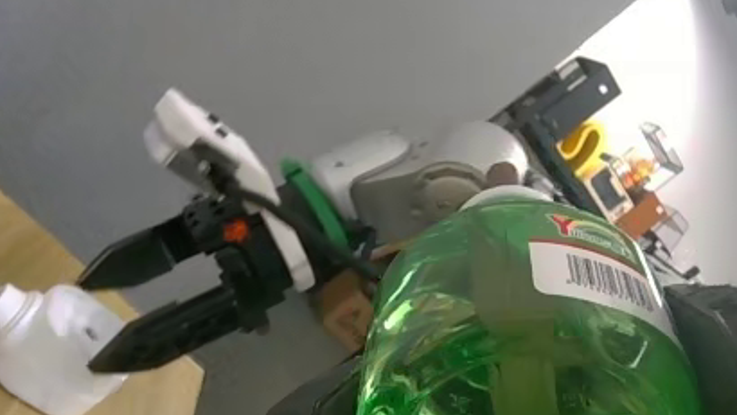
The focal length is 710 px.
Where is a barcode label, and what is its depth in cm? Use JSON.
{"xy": [565, 270], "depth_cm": 8.8}
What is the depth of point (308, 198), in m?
0.369
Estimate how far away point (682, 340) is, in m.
0.093
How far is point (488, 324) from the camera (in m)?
0.083
